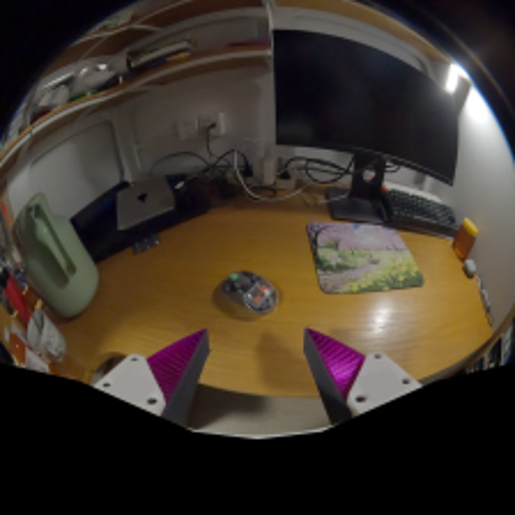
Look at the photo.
Operator: Looking at the mouse located at x=247, y=288, how wide is it? No need to be exact.
Robot: 53 mm
Operator: Guess the length of the mouse located at x=247, y=288. No need to be exact.
Robot: 88 mm
Operator: So how far away from us is the mouse located at x=247, y=288 in this picture? No need to be exact.
Robot: 319 mm
